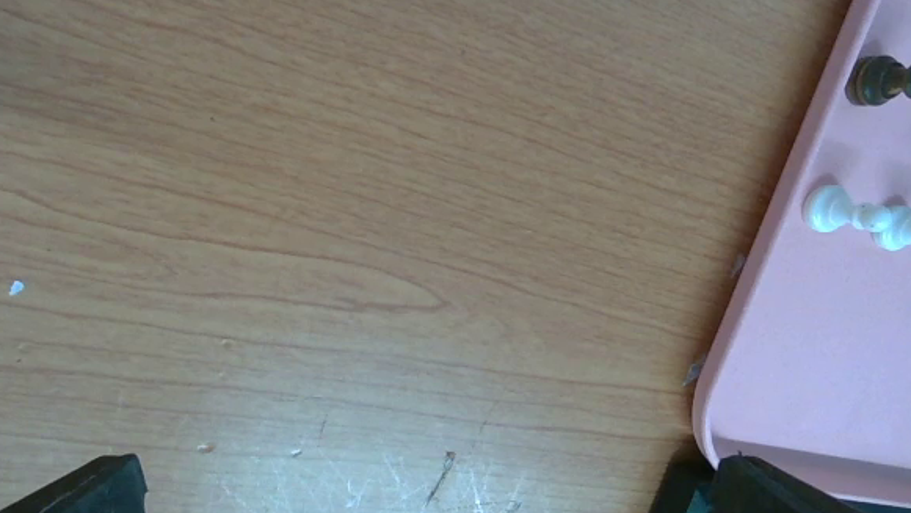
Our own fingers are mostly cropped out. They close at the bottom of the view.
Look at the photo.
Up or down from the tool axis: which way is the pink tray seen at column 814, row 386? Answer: down
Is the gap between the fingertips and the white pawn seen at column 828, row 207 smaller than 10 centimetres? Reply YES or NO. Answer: NO
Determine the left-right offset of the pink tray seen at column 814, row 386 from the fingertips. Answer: right by 14.5 centimetres
